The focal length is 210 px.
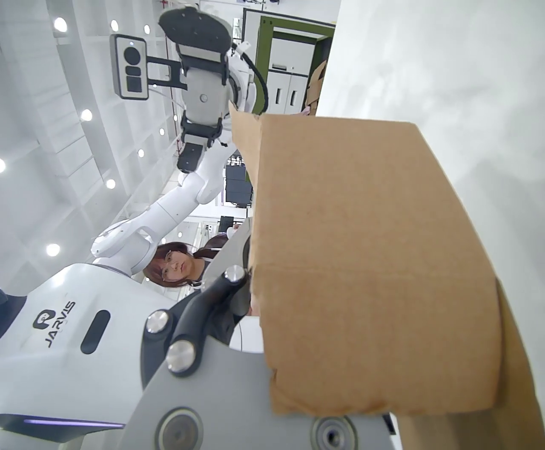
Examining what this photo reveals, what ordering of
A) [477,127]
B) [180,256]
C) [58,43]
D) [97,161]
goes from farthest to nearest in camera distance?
[97,161] → [58,43] → [180,256] → [477,127]

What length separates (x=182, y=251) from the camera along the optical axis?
0.967m

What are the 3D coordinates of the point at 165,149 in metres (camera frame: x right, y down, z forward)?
(-3.201, -2.180, 6.554)

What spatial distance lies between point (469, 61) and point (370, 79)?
0.179 meters

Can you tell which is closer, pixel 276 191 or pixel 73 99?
pixel 276 191

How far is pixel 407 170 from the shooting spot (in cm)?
8.0

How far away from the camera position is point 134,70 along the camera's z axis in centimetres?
22.3

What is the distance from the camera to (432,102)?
212 mm

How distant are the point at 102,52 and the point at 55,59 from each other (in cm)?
99.5

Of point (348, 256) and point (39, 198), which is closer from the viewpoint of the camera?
point (348, 256)

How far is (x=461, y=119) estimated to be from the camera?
7.08 inches

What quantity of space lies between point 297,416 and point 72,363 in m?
0.411

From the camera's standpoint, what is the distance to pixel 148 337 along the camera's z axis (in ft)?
0.217

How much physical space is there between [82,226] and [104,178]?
125.2cm

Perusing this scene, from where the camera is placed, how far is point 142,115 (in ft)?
17.997

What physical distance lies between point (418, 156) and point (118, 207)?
6183 mm

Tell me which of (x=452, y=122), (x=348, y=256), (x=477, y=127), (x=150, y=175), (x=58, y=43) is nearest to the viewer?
(x=348, y=256)

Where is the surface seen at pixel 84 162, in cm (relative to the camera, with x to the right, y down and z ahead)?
(-378.2, -115.2, 415.0)

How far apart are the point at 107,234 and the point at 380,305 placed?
64.4 centimetres

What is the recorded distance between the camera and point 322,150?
0.281ft

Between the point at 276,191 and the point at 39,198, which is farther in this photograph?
the point at 39,198

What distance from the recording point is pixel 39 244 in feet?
11.066

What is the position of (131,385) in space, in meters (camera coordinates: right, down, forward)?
(-0.217, 0.278, 0.314)
